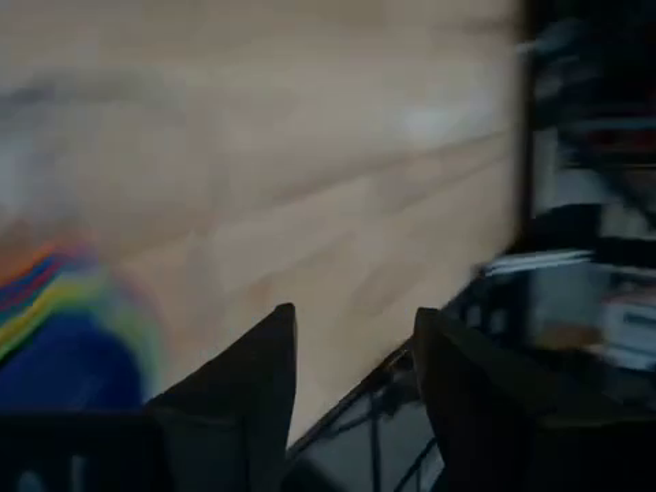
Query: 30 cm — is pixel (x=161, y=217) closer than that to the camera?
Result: yes
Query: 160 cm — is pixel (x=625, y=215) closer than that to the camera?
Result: yes
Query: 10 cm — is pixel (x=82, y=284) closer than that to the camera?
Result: no
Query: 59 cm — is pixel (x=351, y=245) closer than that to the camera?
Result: yes
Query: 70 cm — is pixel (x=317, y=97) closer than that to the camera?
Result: yes
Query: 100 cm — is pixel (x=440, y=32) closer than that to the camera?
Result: yes
